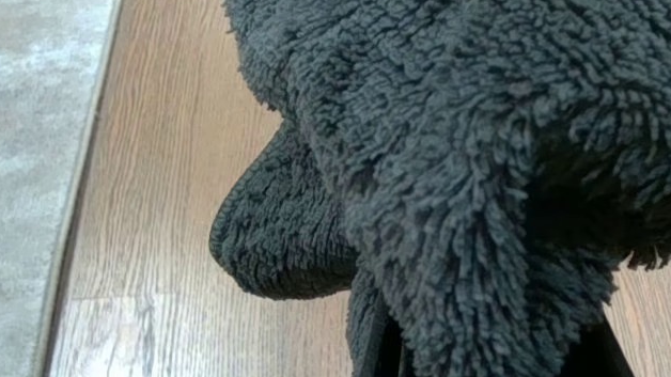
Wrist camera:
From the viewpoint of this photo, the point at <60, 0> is 46 inches away.
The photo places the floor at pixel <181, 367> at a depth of 31 inches.
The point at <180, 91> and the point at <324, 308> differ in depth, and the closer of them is the point at <324, 308>.
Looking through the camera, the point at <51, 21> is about 45 inches away.
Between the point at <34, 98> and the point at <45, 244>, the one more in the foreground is the point at <45, 244>.
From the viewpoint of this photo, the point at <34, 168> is 38 inches away.
